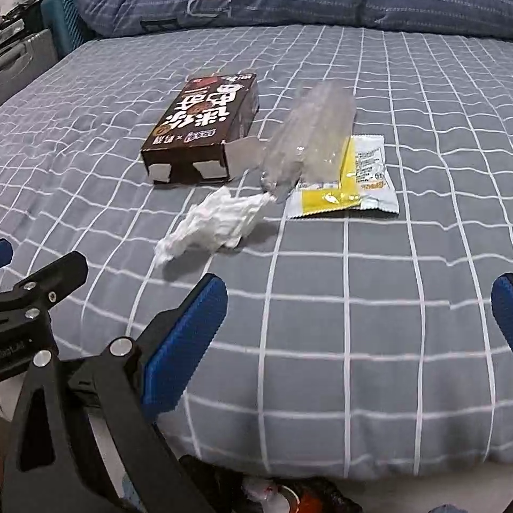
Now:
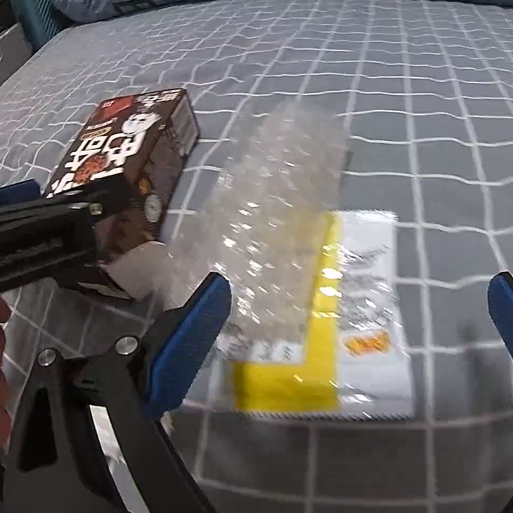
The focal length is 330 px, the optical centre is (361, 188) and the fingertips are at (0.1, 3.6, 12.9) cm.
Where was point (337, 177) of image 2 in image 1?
[351, 123]
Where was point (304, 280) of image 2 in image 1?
[337, 162]
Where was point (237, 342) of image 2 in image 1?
[303, 185]
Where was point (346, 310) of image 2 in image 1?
[360, 174]
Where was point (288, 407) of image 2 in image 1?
[332, 207]
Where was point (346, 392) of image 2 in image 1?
[365, 199]
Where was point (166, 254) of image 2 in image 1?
[260, 146]
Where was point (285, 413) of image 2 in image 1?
[331, 209]
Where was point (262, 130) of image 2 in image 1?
[311, 93]
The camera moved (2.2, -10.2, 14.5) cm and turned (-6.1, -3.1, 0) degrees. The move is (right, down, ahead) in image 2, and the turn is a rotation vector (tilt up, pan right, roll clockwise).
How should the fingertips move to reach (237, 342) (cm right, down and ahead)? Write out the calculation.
Match in image 1: (303, 185)
Lens distortion: too large to triangulate
Depth by eye ≈ 13.0 cm
Right of the camera ≈ -5.6 cm
Down from the camera ≈ 7.0 cm
Offset = (right, down, depth) - fingertips = (-5.6, 7.0, 13.0) - (0.1, 3.6, 12.9) = (-5.7, 3.4, 0.1) cm
If I closed now, would that point be between the fingertips? no
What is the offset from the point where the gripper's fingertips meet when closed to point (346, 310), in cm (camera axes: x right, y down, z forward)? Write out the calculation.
Match in image 1: (360, 174)
Lens distortion: small
Without the rotation = (360, 174) rotated by (6.1, 3.1, 0) degrees = (378, 138)
Shift in y = 138 - 310 = -172 px
Pixels from centre = 138 - 188 = -50 px
Depth = (focal length × move down - pixels from centre × move ahead) / shift = (330 × (-10.2) - (-50) × 14.5) / (-172) = (-3366 - (-725)) / (-172) = -2641 / (-172) = 15.4 cm
Right of the camera ≈ -0.7 cm
Down from the camera ≈ 6.0 cm
Offset = (right, down, depth) - fingertips = (-0.7, 6.0, 15.4) - (0.1, 3.6, 12.9) = (-0.8, 2.4, 2.5) cm
If I closed now, would that point be between the fingertips? no
